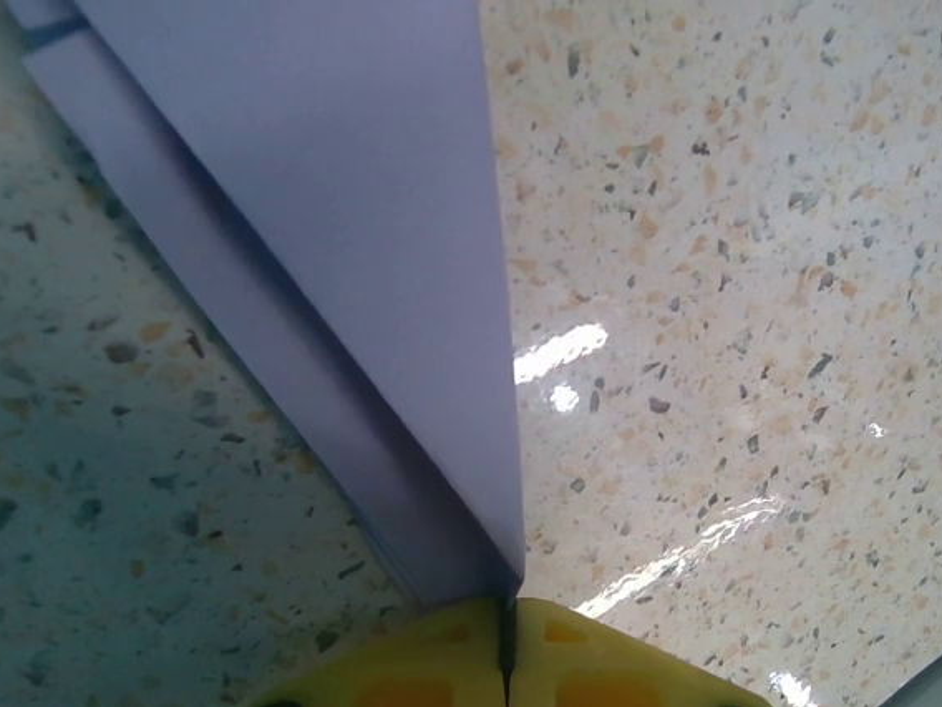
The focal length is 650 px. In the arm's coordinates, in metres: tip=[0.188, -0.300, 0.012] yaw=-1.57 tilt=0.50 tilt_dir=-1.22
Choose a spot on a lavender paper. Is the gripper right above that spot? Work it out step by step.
Lavender paper: at (334, 216)
Going straight down, the gripper lands at: (499, 623)
Offset right in the picture ≈ -0.020 m
Offset up in the picture ≈ 0.058 m
Picture right, in the arm's axes = (cos(yaw), sin(yaw)) = (cos(-1.57), sin(-1.57)) = (0.001, -1.000)
Picture up, in the arm's axes = (-sin(yaw), cos(yaw)) = (1.000, 0.001)
Move = offset right × picture right + offset up × picture up = -0.020 × (0.001, -1.000) + 0.058 × (1.000, 0.001) = (0.058, 0.020) m
Goal = tip + move = (0.188, -0.300) + (0.058, 0.020) = (0.246, -0.280) m
Distance to move = √(0.058² + 0.020²) = 0.061 m
Lined up (within 0.02 m)? 0.061 ≥ 0.02, so no
